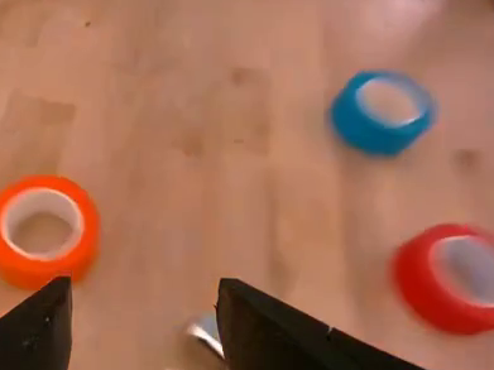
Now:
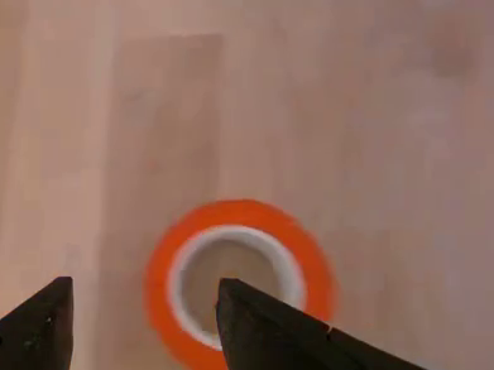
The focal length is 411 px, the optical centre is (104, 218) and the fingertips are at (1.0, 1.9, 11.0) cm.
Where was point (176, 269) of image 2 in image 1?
[8, 207]
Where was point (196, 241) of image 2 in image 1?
[26, 197]
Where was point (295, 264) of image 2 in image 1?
[80, 215]
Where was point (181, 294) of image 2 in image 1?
[7, 221]
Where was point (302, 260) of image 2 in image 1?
[85, 214]
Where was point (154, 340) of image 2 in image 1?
out of view
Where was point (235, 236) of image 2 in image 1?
[49, 195]
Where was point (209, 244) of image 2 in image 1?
[32, 196]
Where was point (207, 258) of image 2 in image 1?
[29, 203]
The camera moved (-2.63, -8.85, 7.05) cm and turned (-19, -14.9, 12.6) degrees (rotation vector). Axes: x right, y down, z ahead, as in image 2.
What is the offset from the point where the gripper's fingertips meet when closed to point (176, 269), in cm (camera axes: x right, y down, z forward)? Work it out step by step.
Same point in image 1: (8, 207)
Lens distortion: small
Without the rotation = (8, 207) rotated by (19, 14.9, -12.6) degrees = (99, 77)
Shift in y = 77 − 269 = -192 px
Pixels from centre = 77 − 218 = -141 px
Depth = (focal length × move down − pixels from centre × move ahead) ÷ shift = (411 × (-8.85) − (-141) × 7.05) ÷ (-192) = (-3637.35 − (-994.05)) ÷ (-192) = -2643.3 ÷ (-192) = 13.8 cm
Right of the camera = (x − centre x) × depth ÷ focal length = (176 − 104) × 13.8 ÷ 411 = 2.4 cm
Down from the camera = (y − centre y) × depth ÷ focal length = (269 − 218) × 13.8 ÷ 411 = 1.7 cm
From the fingertips = (right, down, depth) − fingertips = (2.4, 1.7, 13.8) − (1.0, 1.9, 11.0) = (1.4, -0.2, 2.8) cm
Between the fingers? no
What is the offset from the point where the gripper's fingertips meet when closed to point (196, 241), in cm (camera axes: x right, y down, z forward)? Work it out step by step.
Same point in image 1: (26, 197)
Lens distortion: small
Without the rotation = (26, 197) rotated by (19, 14.9, -12.6) degrees = (114, 62)
Shift in y = 62 − 241 = -179 px
Pixels from centre = 62 − 218 = -156 px
Depth = (focal length × move down − pixels from centre × move ahead) ÷ shift = (411 × (-8.85) − (-156) × 7.05) ÷ (-179) = (-3637.35 − (-1099.8)) ÷ (-179) = -2537.55 ÷ (-179) = 14.2 cm
Right of the camera = (x − centre x) × depth ÷ focal length = (196 − 104) × 14.2 ÷ 411 = 3.2 cm
Down from the camera = (y − centre y) × depth ÷ focal length = (241 − 218) × 14.2 ÷ 411 = 0.8 cm
From the fingertips = (right, down, depth) − fingertips = (3.2, 0.8, 14.2) − (1.0, 1.9, 11.0) = (2.2, -1.1, 3.2) cm
Between the fingers? no
